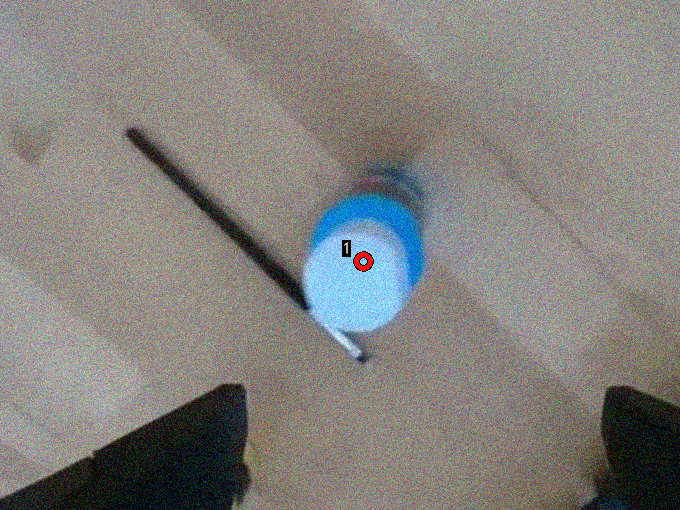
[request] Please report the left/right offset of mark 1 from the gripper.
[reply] 14 millimetres to the left
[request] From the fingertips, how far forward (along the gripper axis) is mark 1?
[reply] roughly 45 millimetres
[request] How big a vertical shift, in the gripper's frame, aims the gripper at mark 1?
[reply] 17 millimetres up
